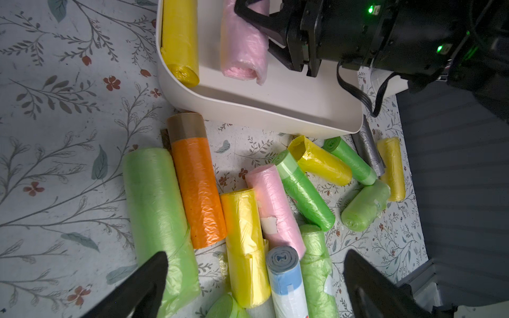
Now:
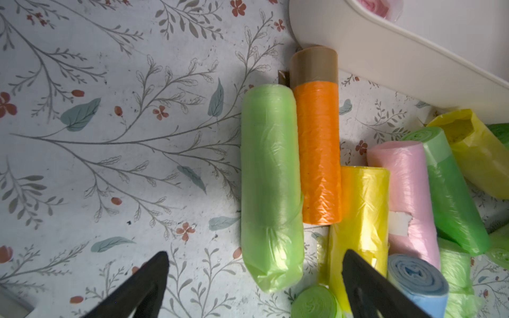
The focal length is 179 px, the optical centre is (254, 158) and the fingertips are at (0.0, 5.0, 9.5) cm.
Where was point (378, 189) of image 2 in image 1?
[246, 206]
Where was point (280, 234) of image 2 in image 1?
[168, 266]
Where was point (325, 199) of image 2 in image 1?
[207, 226]
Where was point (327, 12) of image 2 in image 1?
[180, 94]
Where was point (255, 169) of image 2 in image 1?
[138, 220]
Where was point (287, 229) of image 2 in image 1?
[174, 260]
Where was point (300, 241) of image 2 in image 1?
[192, 265]
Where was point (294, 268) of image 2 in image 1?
[188, 289]
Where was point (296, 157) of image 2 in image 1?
[178, 199]
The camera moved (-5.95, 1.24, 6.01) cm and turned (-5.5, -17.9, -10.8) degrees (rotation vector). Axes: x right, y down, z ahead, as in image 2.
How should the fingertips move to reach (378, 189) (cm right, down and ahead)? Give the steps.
Same point in image 1: (246, 206)
Lens distortion: small
Corrected for the turn = (246, 206) rotated by (5.5, 17.9, 10.8) degrees = (295, 192)
Parallax in x = 295 - 378 = -83 px
Pixels from centre = 295 - 254 = 41 px
Depth = (focal length · move right - pixels from centre · move ahead) / parallax = (179 · (-5.95) - 41 · 6.01) / (-83) = (-1065.05 - 246.41) / (-83) = -1311.46 / (-83) = 15.8 cm
Right of the camera ≈ 11.0 cm
Down from the camera ≈ 2.5 cm
Offset = (right, down, depth) - fingertips = (11.0, 2.5, 15.8) - (0.0, 5.0, 9.5) = (11.0, -2.5, 6.3) cm
Between the fingers? no
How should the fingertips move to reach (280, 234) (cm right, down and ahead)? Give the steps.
Same point in image 1: (168, 266)
Lens distortion: small
Corrected for the turn = (168, 266) rotated by (5.5, 17.9, 10.8) degrees = (218, 224)
Parallax in x = 218 - 280 = -62 px
Pixels from centre = 218 - 254 = -36 px
Depth = (focal length · move right - pixels from centre · move ahead) / parallax = (179 · (-5.95) - (-36) · 6.01) / (-62) = (-1065.05 - (-216.36)) / (-62) = -848.69 / (-62) = 13.7 cm
Right of the camera ≈ 2.0 cm
Down from the camera ≈ 5.5 cm
Offset = (right, down, depth) - fingertips = (2.0, 5.5, 13.7) - (0.0, 5.0, 9.5) = (2.0, 0.5, 4.2) cm
Between the fingers? no
